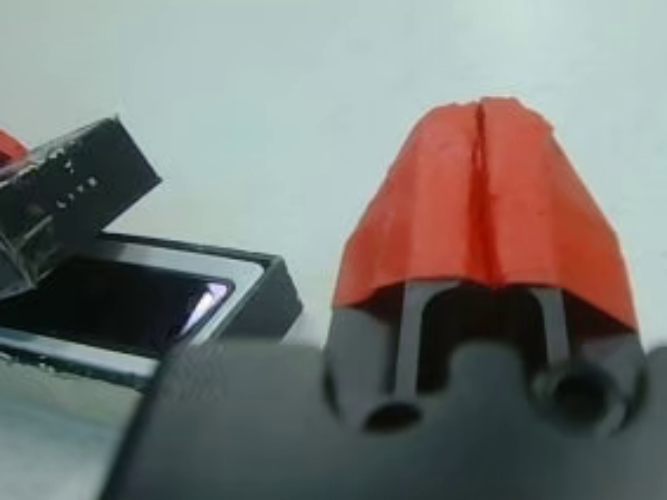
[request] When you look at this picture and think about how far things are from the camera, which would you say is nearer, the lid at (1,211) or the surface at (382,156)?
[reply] The lid at (1,211).
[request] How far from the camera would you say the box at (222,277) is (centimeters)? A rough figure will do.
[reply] 21 cm.
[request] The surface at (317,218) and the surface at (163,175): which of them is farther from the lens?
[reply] The surface at (163,175).
